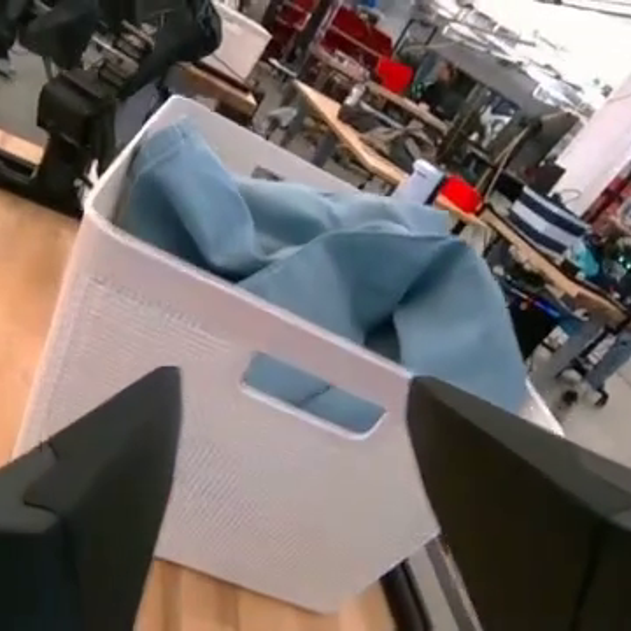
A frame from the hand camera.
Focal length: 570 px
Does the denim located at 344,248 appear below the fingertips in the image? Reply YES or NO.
NO
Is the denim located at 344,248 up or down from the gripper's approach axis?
down
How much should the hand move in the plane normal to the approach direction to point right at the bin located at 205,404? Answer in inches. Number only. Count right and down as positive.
-1.1, 4.0
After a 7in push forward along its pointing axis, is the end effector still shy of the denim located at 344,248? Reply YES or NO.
YES
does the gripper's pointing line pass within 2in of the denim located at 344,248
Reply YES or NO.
NO
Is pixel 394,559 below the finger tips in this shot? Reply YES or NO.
YES
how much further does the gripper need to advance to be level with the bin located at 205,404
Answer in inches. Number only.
7.4
